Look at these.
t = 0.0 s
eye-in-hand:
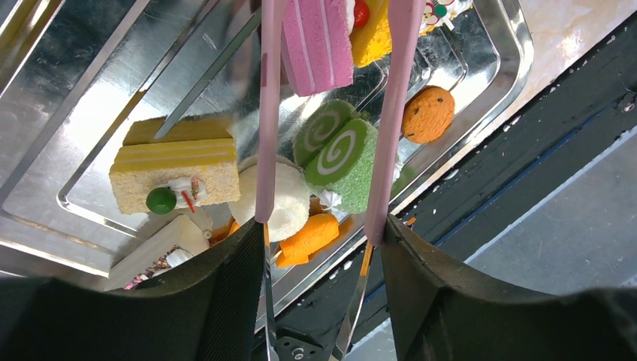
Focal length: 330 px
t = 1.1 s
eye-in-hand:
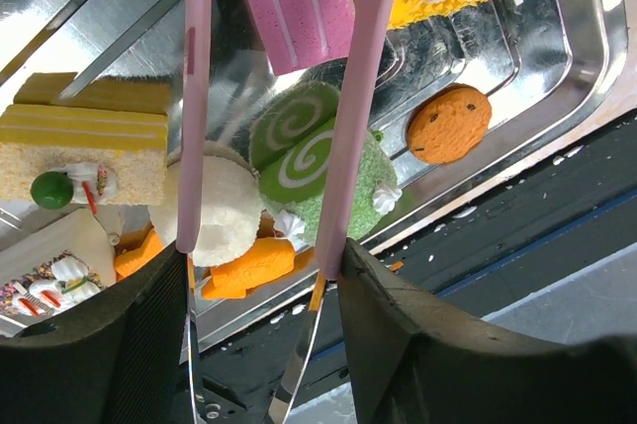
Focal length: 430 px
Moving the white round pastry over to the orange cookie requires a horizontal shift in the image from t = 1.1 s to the right.
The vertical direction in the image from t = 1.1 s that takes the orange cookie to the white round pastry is down.
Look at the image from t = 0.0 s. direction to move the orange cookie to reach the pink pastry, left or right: left
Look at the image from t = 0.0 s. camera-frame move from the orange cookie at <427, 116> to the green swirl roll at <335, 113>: 6.6 centimetres to the left, 0.0 centimetres up and 1.2 centimetres back
